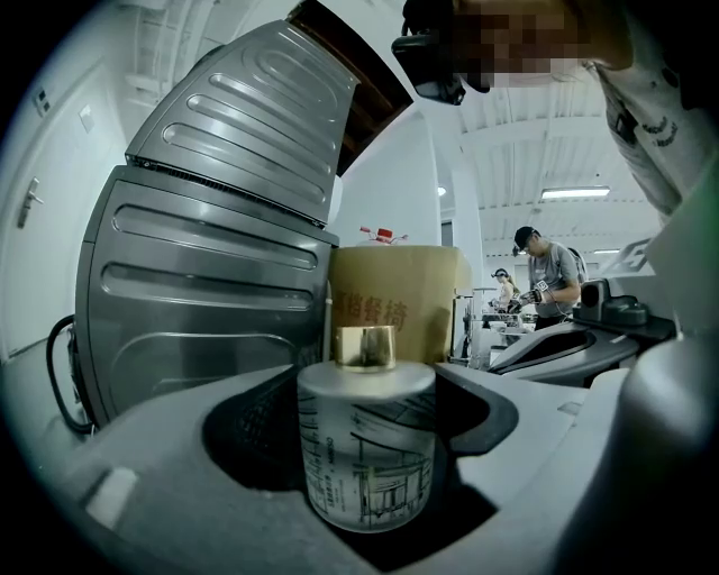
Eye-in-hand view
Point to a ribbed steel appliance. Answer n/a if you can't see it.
(214, 259)
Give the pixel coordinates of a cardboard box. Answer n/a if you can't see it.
(393, 293)
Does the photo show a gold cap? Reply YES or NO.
YES
